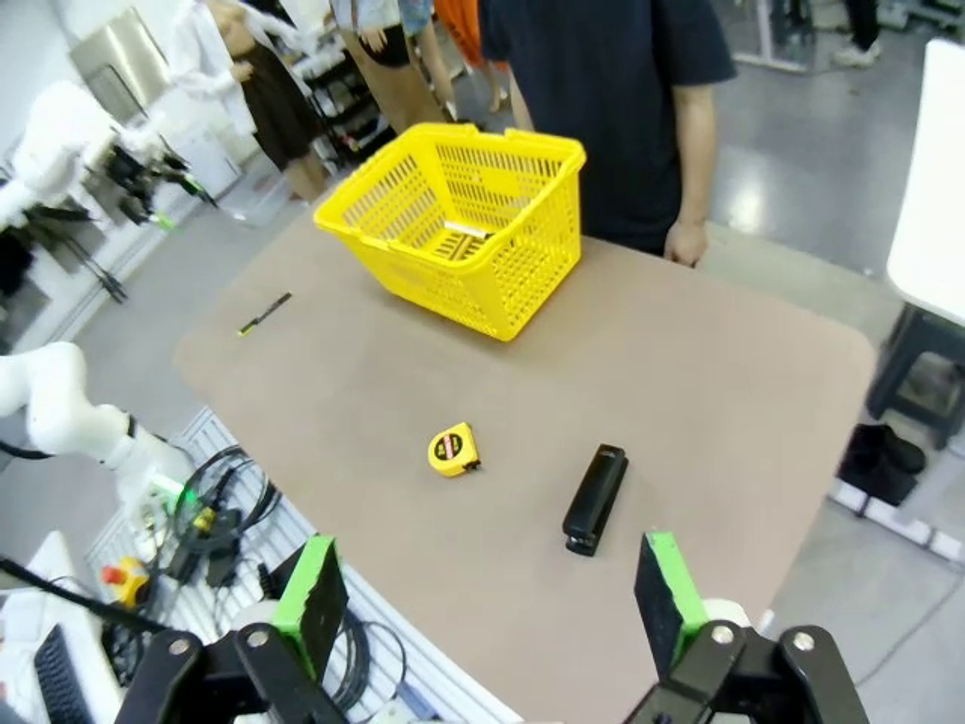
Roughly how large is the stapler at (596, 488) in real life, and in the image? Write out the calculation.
Actual size ≈ 12.1 cm
Opposite edges: (573, 552), (613, 446)
Size in pixels = sqrt((613 - 573)^2 + (552 - 446)^2) = 113 px
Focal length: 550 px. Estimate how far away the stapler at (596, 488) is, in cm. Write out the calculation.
Depth = focal length * actual size / size in pixels = 550 * 12.1 / 113 = 58.9 cm
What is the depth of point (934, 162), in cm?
71.7
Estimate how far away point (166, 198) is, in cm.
360.9
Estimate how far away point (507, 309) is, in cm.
70.2
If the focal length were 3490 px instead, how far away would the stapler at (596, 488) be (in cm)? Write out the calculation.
Depth = focal length * actual size / size in pixels = 3490 * 12.1 / 113 = 373.7 cm
